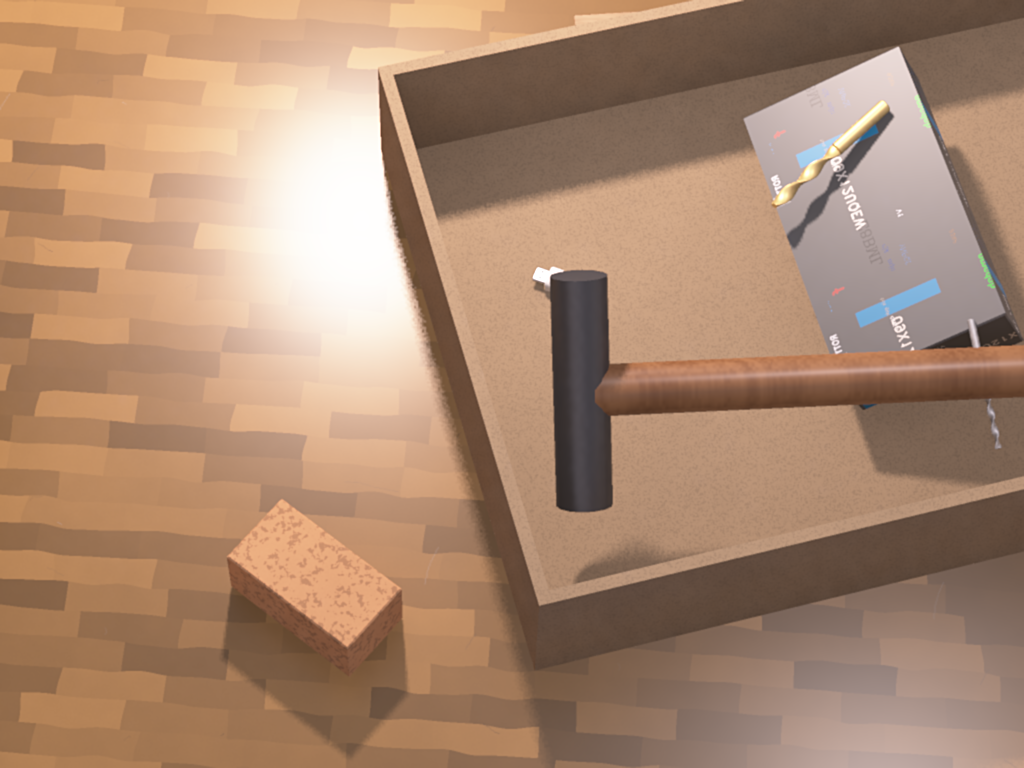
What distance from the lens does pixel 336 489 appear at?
4.673 feet

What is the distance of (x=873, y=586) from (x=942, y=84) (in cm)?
29.3

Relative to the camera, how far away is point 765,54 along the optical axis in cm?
152.4

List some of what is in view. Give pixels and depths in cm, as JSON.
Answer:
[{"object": "box", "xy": [881, 217], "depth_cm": 143.8}]

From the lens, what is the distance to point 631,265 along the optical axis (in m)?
1.484

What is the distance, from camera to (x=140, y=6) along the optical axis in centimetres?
155.7

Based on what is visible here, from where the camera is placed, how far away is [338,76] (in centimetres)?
153.9

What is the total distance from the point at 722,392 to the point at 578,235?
0.165 meters

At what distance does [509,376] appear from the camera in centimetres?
145.2

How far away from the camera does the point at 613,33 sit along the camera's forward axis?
4.822ft

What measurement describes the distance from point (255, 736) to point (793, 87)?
45.0 centimetres

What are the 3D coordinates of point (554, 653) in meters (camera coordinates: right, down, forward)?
(0.020, 0.126, 1.369)

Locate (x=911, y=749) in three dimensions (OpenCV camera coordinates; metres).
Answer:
(0.186, 0.170, 1.367)

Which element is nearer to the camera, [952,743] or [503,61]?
[952,743]

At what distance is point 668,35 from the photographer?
1.485m

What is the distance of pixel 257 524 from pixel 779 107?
33.7 centimetres
